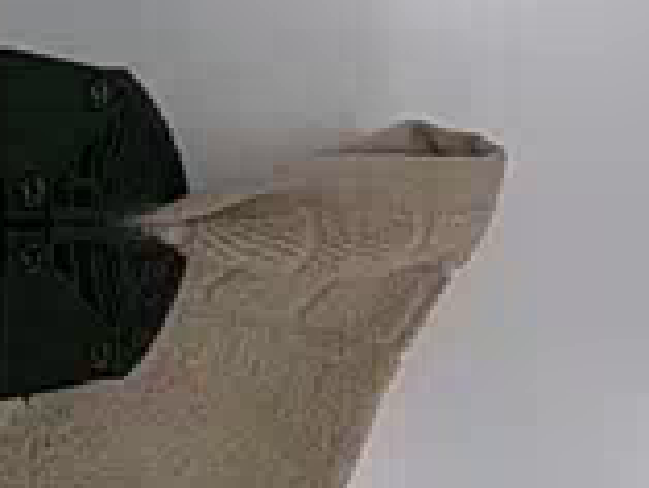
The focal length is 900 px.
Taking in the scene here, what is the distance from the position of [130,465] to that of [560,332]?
0.17 meters

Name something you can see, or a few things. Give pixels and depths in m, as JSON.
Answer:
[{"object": "towel", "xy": [233, 411], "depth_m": 0.246}]

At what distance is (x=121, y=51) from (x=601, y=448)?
274 mm

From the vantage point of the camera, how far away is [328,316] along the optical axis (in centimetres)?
24.4

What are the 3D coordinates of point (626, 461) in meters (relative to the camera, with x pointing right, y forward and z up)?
(0.140, 0.399, -0.101)

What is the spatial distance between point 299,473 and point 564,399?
14.0 cm

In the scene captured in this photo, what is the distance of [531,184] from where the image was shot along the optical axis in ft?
0.99

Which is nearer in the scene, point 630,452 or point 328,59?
point 328,59

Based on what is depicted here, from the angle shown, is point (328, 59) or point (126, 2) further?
point (328, 59)

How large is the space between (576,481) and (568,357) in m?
0.07

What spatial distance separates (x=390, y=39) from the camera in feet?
0.82

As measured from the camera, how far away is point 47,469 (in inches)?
8.93

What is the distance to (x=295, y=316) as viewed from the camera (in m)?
0.24

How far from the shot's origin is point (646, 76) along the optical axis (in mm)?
316

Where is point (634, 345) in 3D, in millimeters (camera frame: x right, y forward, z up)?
(134, 371, -44)

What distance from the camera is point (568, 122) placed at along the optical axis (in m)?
0.30

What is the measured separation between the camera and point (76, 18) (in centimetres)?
20.5

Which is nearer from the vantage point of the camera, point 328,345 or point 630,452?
point 328,345
